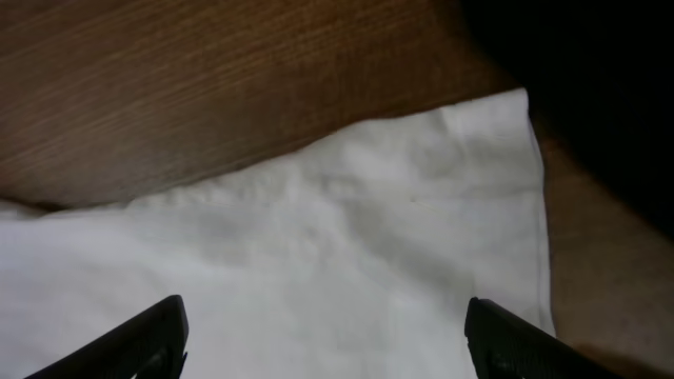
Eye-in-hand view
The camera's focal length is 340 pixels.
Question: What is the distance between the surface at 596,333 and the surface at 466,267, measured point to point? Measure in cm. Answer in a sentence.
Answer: The estimated distance from the surface at 466,267 to the surface at 596,333 is 5.7 cm.

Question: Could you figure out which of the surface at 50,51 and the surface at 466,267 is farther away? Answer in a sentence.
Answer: When the surface at 50,51 and the surface at 466,267 are compared by camera distance, the farther is the surface at 50,51.

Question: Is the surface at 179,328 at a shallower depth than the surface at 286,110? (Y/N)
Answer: Y

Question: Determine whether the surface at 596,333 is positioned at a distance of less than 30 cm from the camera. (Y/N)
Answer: Y

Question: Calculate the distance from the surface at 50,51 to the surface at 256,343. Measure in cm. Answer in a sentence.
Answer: The surface at 50,51 and the surface at 256,343 sit about 18.8 cm from each other.

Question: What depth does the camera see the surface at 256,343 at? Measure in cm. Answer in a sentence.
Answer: The scene depth at the surface at 256,343 is 16.9 cm.

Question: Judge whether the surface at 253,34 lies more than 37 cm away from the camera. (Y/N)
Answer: N

